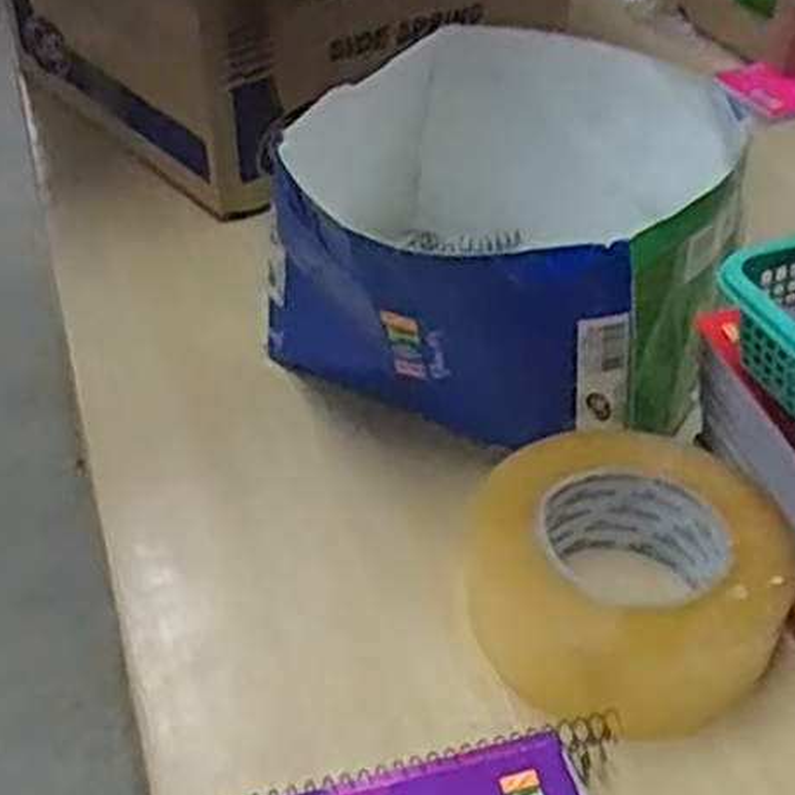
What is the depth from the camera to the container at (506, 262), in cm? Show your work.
Opposite edges: (273, 235), (739, 235)
True span across the view ≈ 24.4 cm
Apparent span = 739 - 273 = 466 px
Focal length ≈ 1190 px
Depth = focal length · true span / apparent span = 1190 · 24.4 / 466 = 62.3 cm
